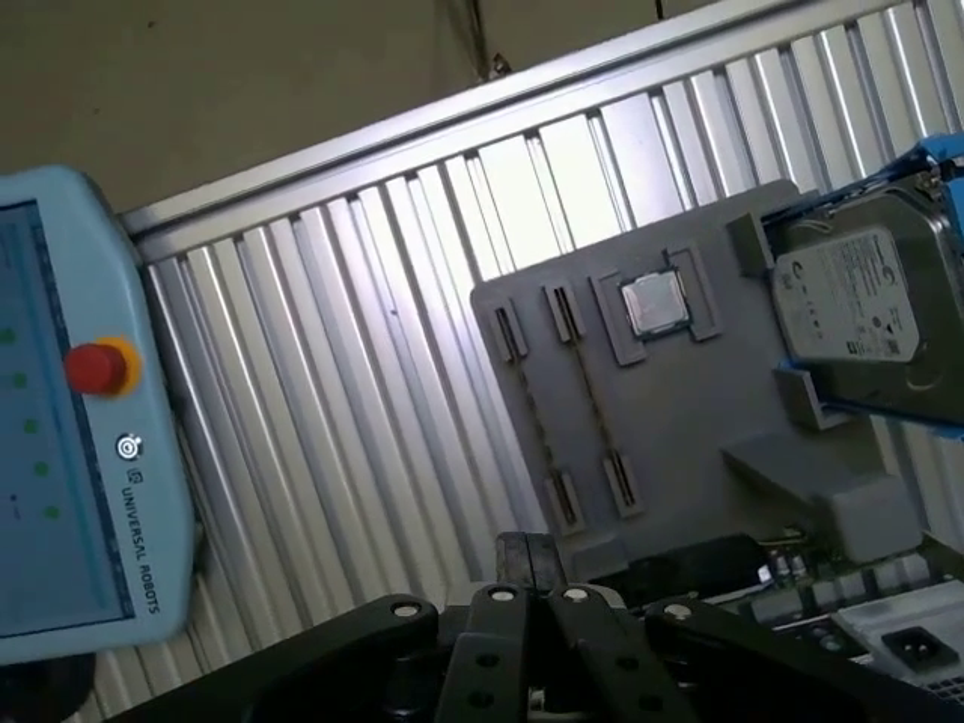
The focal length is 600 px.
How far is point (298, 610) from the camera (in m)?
0.40
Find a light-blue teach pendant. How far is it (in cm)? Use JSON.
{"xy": [68, 437], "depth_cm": 36.4}
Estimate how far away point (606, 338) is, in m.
0.36
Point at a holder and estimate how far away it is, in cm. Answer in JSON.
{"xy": [678, 424], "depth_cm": 36.4}
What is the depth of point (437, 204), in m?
0.37
